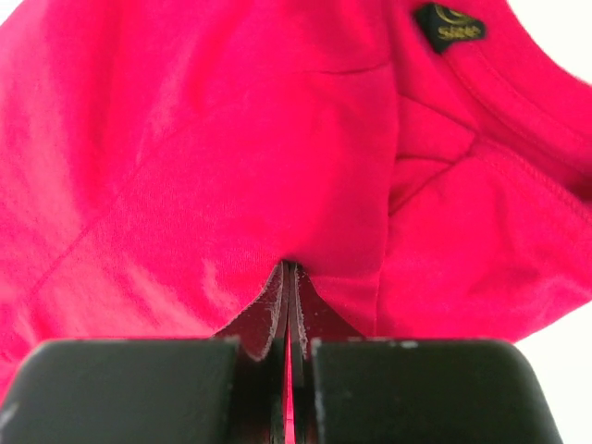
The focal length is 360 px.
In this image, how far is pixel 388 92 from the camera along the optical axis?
0.132m

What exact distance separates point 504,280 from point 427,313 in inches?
1.28

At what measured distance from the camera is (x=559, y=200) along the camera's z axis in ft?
0.435

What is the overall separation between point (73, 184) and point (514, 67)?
17.9cm

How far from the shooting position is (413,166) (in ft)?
0.464

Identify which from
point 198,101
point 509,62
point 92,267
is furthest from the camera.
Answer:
point 92,267

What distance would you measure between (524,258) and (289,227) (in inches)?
3.68

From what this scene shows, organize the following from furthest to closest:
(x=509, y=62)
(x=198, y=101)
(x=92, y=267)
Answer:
(x=92, y=267) → (x=198, y=101) → (x=509, y=62)

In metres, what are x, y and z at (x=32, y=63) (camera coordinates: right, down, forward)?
(-0.105, -0.064, 0.144)

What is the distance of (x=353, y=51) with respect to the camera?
13.0 centimetres

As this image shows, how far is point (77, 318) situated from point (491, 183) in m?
0.200

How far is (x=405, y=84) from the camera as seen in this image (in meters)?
0.133

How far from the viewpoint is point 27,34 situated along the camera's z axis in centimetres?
14.1

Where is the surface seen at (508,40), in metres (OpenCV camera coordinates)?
(0.073, -0.062, 0.121)

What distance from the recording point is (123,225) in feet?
0.510

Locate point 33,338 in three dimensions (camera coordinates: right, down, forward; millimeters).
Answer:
(-137, 60, 188)

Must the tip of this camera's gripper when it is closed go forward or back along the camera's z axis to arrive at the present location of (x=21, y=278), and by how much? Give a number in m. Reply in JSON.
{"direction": "forward", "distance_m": 0.028}

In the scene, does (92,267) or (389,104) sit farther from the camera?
(92,267)

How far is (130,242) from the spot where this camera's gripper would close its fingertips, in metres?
0.070

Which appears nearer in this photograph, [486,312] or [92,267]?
[486,312]

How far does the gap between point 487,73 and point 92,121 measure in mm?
155

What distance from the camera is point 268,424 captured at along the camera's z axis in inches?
2.41

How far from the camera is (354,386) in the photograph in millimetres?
31

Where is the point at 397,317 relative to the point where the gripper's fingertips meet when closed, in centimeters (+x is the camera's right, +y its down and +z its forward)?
(4.5, 1.9, 0.2)

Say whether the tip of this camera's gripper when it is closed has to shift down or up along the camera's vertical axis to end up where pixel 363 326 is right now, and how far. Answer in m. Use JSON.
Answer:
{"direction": "down", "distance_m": 0.022}

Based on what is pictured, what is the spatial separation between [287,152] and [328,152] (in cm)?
1.6

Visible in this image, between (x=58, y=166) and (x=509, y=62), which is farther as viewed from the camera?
(x=58, y=166)
